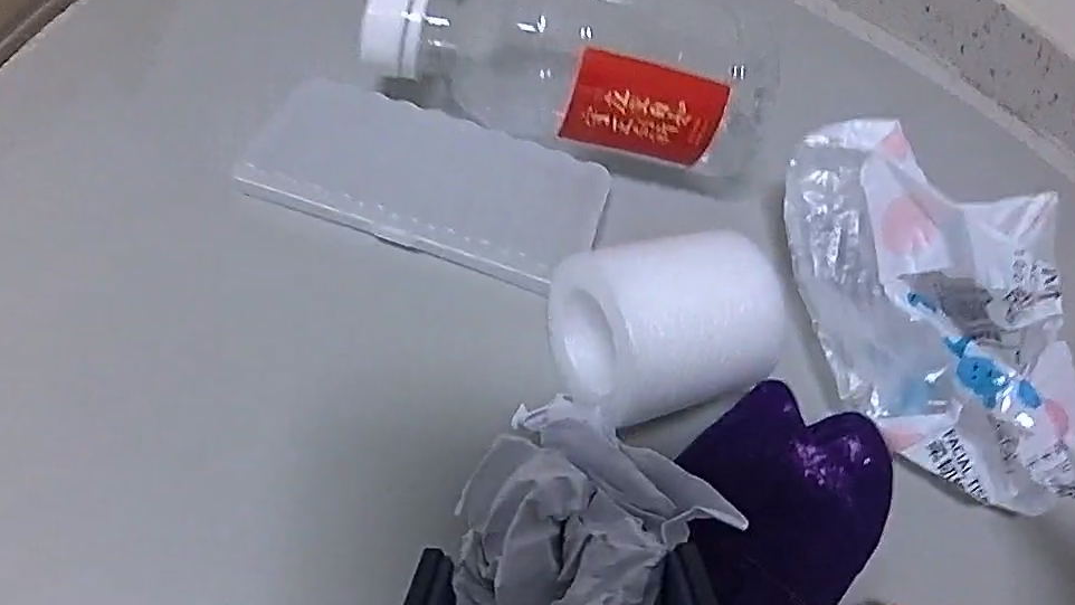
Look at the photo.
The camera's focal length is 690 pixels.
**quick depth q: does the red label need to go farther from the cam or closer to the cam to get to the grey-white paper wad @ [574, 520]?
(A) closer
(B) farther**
(A)

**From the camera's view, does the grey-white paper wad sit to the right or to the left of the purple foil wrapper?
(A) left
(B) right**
(A)

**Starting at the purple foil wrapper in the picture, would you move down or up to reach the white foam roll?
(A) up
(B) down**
(A)

